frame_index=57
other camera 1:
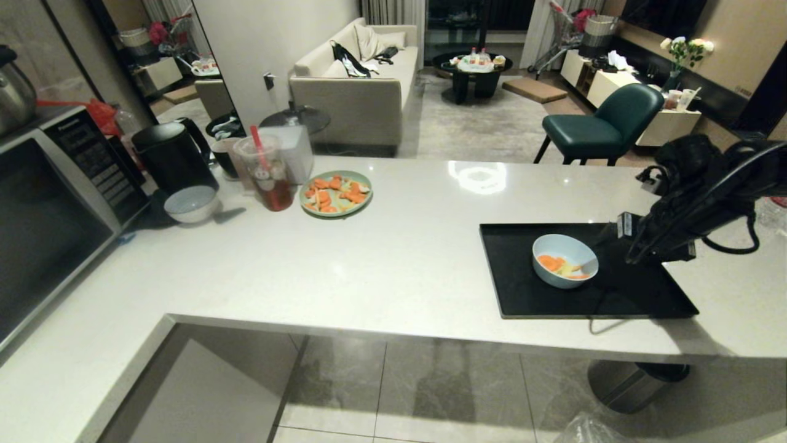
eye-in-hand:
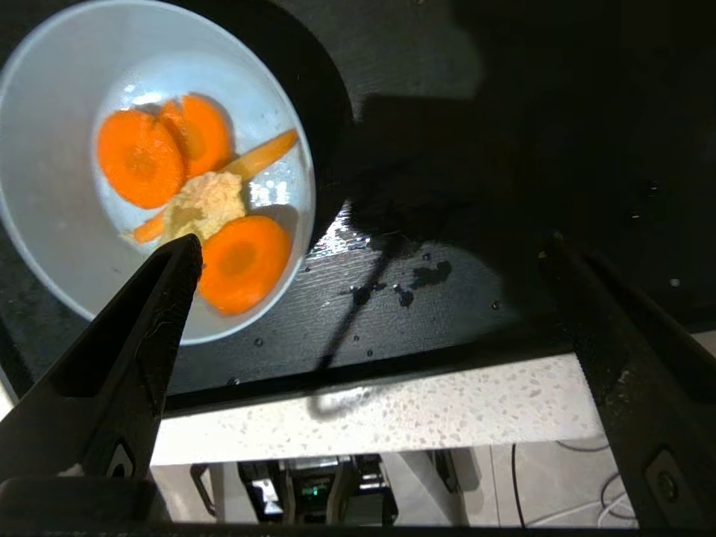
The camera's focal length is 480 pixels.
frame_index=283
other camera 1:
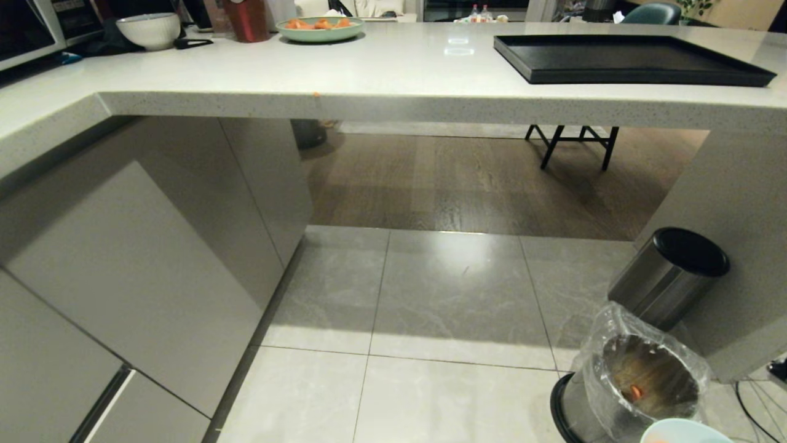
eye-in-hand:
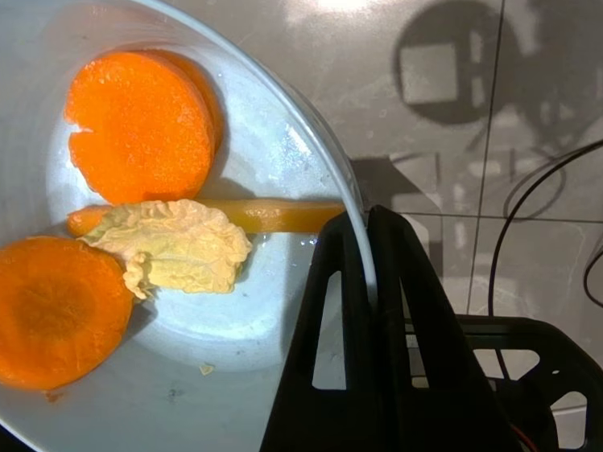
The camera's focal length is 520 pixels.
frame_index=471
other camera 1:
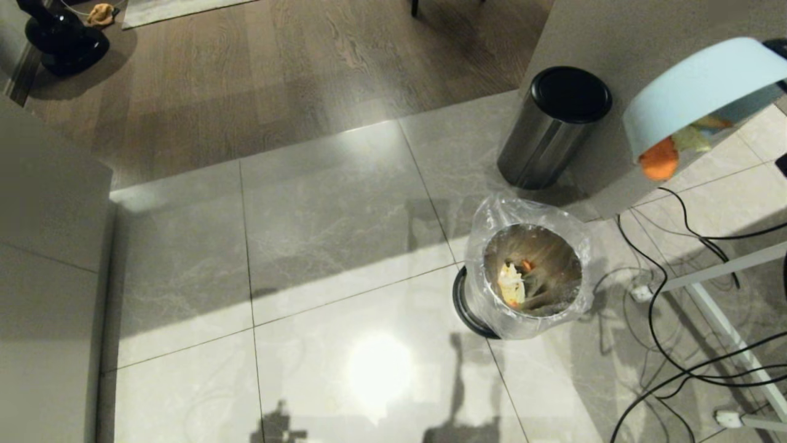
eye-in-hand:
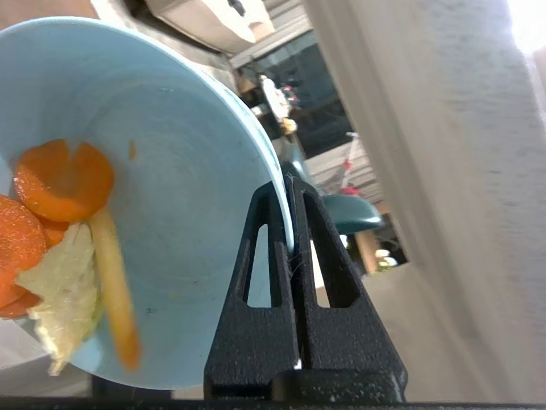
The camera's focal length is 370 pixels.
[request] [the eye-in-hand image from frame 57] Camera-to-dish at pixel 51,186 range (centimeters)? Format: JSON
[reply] {"estimate_cm": 20.5}
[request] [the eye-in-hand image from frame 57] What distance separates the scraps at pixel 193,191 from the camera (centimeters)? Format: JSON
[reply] {"estimate_cm": 20.9}
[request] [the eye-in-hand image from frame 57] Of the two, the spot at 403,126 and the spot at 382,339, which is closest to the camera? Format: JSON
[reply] {"estimate": "spot at 403,126"}
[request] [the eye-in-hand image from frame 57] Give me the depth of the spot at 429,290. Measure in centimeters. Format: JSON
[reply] {"estimate_cm": 22.7}
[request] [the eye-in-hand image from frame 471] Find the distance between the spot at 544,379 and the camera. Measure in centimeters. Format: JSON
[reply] {"estimate_cm": 25.1}
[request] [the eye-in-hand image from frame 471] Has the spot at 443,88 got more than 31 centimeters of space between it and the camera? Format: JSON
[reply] {"estimate": false}
